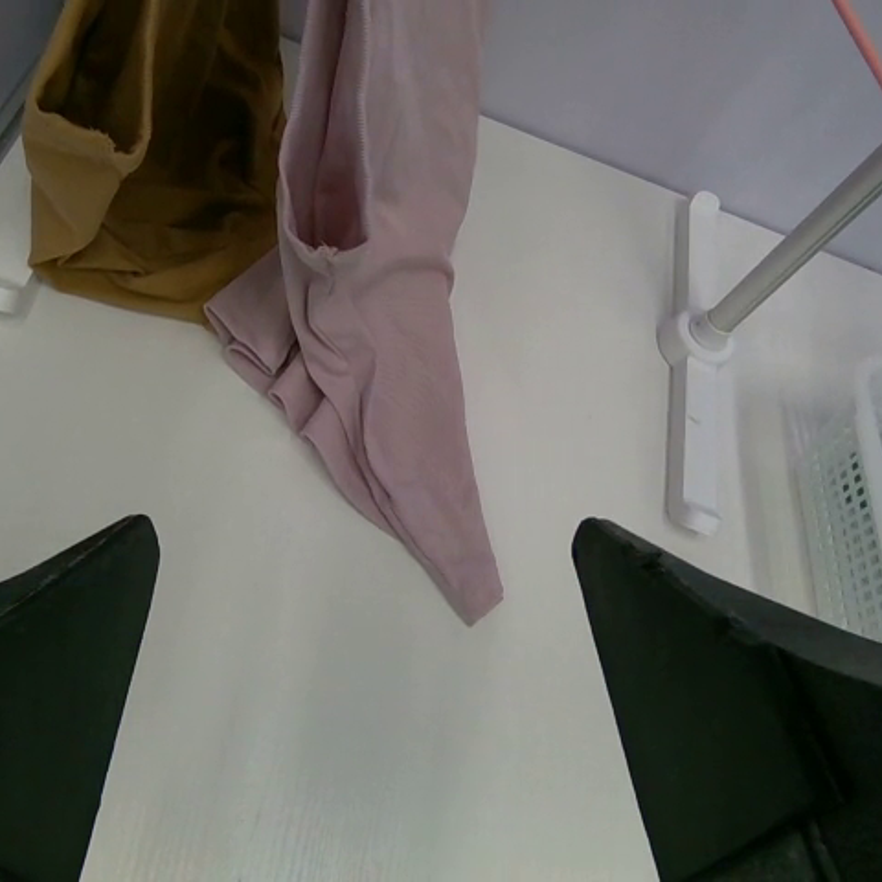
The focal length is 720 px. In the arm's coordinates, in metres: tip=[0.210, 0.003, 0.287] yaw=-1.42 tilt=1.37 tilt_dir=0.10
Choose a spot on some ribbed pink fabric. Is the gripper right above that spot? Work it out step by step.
Ribbed pink fabric: pixel (335, 326)
Going straight down, the gripper lands at: (230, 719)
Gap right in the image: about 0.033 m
Gap up in the image: about 0.227 m
Image right, in the arm's axes = (cos(yaw), sin(yaw)) = (cos(-1.42), sin(-1.42)) = (0.150, -0.989)
Image up, in the arm's axes = (-sin(yaw), cos(yaw)) = (0.989, 0.150)
Move = gap right * image right + gap up * image up = 0.033 * (0.150, -0.989) + 0.227 * (0.989, 0.150) = (0.229, 0.001) m
New position = tip + move = (0.210, 0.003) + (0.229, 0.001) = (0.439, 0.004) m
Length of the move = sqrt(0.229^2 + 0.001^2) = 0.229 m
Lined up (within 0.02 m)? 0.229 >= 0.02, so no
